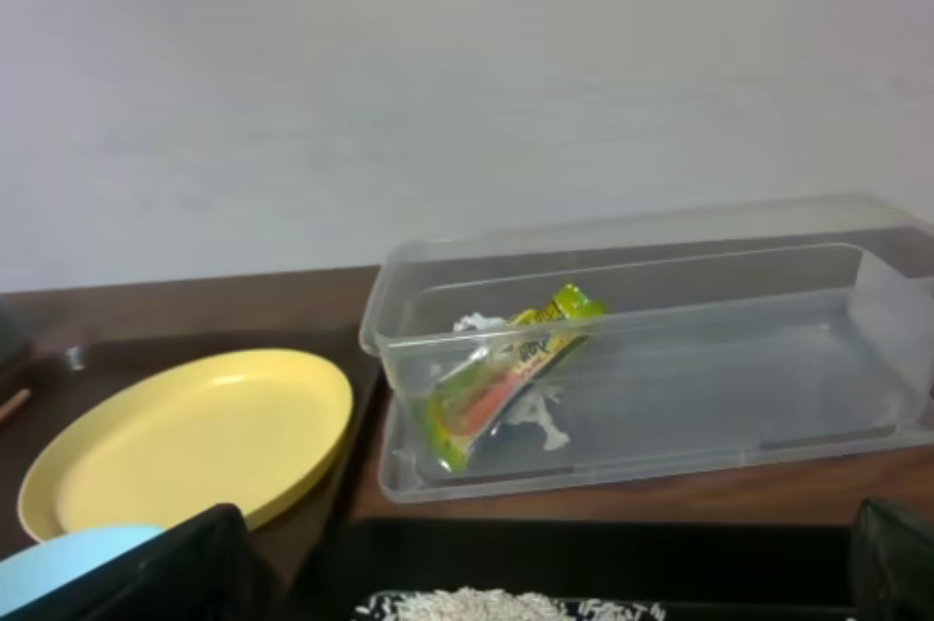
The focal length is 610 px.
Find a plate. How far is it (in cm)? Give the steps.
Location: (219, 431)
Opposite edges: (43, 451), (340, 433)
Span in pixels = sqrt((340 - 43)^2 + (451 - 433)^2) = 298 px
Actual span ≈ 18.3 cm
Depth = focal length * actual span / span in pixels = 610 * 18.3 / 298 = 37.5 cm
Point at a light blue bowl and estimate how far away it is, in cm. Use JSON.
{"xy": [49, 563], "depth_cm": 25.9}
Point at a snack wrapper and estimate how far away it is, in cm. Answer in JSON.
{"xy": [474, 393], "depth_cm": 33.5}
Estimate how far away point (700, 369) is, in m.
0.40
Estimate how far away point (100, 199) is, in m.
0.59
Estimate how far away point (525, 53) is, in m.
0.52
